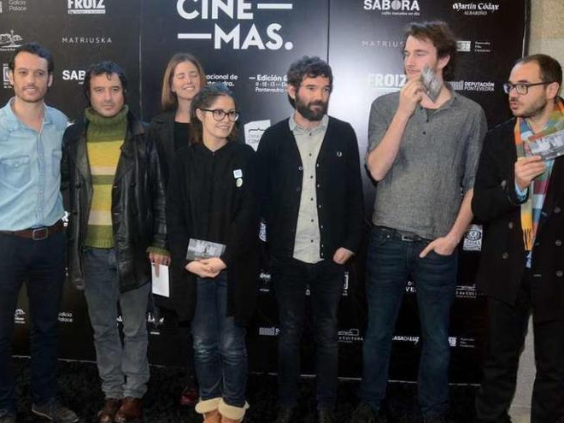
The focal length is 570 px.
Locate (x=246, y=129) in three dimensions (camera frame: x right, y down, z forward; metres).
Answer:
(-0.23, -0.53, 3.68)

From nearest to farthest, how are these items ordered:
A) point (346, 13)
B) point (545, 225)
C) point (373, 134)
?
point (545, 225), point (373, 134), point (346, 13)

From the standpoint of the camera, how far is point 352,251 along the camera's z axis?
9.41ft

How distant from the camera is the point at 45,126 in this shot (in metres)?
2.88

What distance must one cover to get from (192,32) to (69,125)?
41.4 inches

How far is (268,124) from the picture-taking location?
3.68m

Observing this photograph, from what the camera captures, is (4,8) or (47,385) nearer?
(47,385)

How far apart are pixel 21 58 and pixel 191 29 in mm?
1182

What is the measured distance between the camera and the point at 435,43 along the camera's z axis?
9.22ft

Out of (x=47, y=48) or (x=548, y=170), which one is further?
(x=47, y=48)

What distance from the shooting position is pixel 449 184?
2.85 m

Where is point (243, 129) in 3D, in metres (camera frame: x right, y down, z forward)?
(-0.25, -0.53, 3.68)

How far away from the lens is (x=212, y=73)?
3636 millimetres

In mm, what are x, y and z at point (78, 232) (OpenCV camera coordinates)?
(-1031, 108, 2856)

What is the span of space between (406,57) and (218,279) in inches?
56.7

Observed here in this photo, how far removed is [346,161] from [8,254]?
1731 mm

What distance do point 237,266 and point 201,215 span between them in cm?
29

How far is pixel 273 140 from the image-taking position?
2921 millimetres

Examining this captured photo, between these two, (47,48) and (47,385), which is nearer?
(47,385)

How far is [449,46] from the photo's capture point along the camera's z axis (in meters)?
2.84

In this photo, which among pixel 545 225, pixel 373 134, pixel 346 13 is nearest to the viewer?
pixel 545 225

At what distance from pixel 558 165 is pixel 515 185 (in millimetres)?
192

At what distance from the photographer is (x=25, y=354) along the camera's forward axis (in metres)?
3.97
